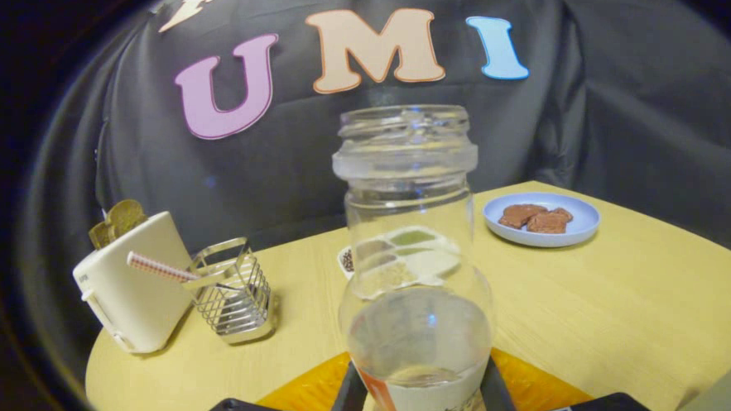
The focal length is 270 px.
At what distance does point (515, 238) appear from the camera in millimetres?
333

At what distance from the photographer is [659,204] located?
460mm

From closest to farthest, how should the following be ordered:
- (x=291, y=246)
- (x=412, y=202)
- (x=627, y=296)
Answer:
(x=412, y=202)
(x=627, y=296)
(x=291, y=246)

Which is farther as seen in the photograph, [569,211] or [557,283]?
[569,211]

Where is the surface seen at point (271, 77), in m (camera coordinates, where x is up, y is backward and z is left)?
(0.348, -0.545, 0.237)

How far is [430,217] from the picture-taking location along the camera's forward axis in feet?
0.233

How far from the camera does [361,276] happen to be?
0.275ft

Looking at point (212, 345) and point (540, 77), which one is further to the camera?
point (540, 77)

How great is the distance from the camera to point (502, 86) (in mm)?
647

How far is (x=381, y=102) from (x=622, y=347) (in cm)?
67.1

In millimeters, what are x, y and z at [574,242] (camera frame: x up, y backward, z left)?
(-51, -296, -290)

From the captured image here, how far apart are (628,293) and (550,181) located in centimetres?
69.6

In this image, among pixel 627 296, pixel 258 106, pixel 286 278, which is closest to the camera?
pixel 627 296

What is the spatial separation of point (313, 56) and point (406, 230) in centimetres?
65.0

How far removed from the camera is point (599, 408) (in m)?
0.036

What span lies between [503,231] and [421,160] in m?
0.338

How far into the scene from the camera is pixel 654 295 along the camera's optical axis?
16.0cm

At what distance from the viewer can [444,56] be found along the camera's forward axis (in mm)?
598

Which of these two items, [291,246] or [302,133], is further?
[302,133]

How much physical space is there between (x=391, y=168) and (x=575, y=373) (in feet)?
0.741

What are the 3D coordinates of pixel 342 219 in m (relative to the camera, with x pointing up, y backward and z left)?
(-0.038, -0.674, 0.058)

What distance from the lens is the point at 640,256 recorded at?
23.8cm
